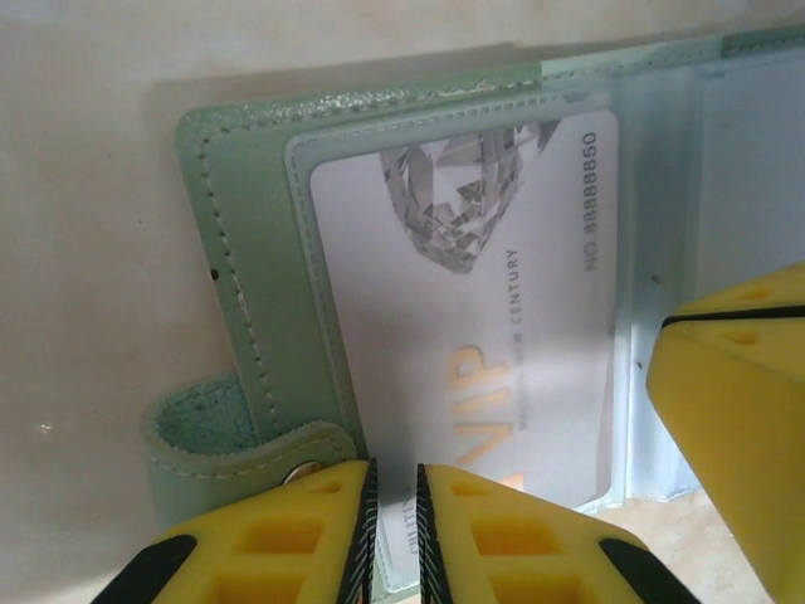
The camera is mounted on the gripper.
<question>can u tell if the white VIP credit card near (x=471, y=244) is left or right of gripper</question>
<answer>Right</answer>
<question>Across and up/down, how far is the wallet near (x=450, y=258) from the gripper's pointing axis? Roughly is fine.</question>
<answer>Right: 1 cm, up: 4 cm</answer>
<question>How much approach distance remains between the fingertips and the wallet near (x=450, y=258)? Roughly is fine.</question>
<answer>Approx. 1 cm</answer>
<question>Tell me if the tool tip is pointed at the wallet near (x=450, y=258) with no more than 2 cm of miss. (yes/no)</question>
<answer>No</answer>
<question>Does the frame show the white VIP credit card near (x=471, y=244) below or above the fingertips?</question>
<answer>Above</answer>
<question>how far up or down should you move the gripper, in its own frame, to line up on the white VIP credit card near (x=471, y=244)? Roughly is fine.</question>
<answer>Up: 4 cm</answer>
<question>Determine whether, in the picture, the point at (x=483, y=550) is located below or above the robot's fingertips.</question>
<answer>Below</answer>
